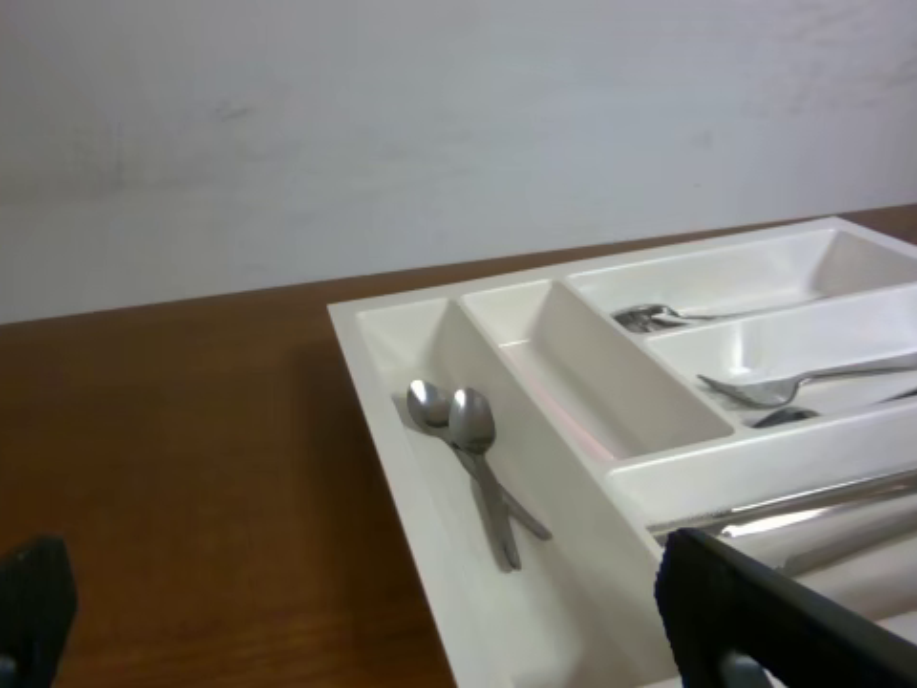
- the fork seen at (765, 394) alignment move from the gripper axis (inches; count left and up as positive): [-10, -5]
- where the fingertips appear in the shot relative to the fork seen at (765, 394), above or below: below
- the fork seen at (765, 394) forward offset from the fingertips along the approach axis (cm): 27
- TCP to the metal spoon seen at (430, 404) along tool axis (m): 0.27
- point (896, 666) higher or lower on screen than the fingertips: lower
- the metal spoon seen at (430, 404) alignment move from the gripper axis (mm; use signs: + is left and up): [-39, -137]
